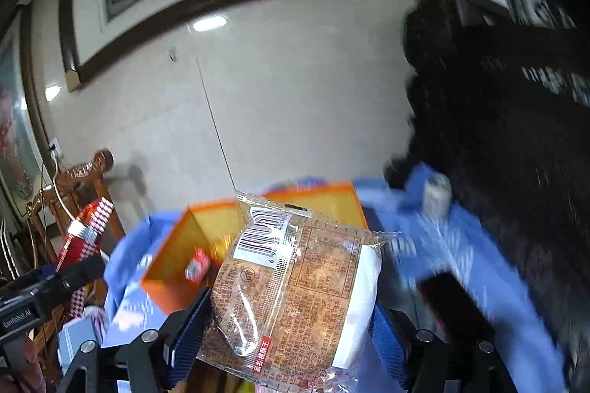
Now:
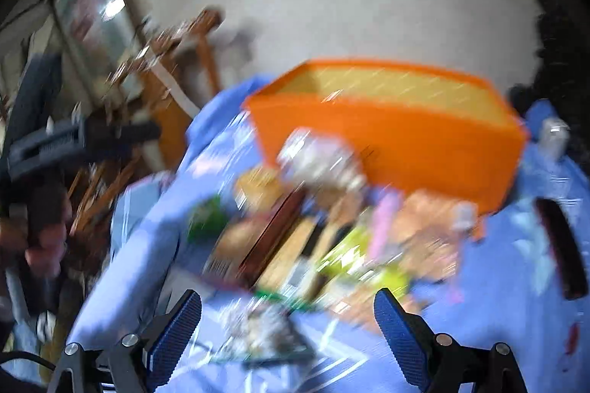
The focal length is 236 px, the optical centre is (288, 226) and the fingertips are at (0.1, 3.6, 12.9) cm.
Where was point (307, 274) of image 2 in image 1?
out of view
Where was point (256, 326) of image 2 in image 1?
out of view
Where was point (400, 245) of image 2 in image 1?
[282, 384]
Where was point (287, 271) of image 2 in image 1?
out of view
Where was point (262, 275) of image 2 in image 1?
out of view
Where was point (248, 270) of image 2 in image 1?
out of view
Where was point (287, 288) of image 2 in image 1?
out of view
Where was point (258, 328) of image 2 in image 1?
out of view
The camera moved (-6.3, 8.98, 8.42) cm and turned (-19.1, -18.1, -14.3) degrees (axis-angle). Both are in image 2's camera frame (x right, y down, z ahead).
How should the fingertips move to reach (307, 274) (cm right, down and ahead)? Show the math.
Match in image 1: out of view, so can't triangulate
Estimated depth ≈ 19.9 cm
Right of the camera ≈ 1.6 cm
Down from the camera ≈ 4.2 cm
From the fingertips = (right, down, depth) - fingertips = (1.6, 4.2, 19.9) - (0.1, 3.6, 12.9) = (1.5, 0.6, 7.0) cm
Is that point where the fingertips would close? no
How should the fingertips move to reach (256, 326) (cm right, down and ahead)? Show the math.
Match in image 1: out of view, so can't triangulate
Estimated depth ≈ 18.9 cm
Right of the camera ≈ -2.8 cm
Down from the camera ≈ 8.7 cm
From the fingertips = (right, down, depth) - fingertips = (-2.8, 8.7, 18.9) - (0.1, 3.6, 12.9) = (-2.9, 5.1, 6.0) cm
Is that point where the fingertips would close? no
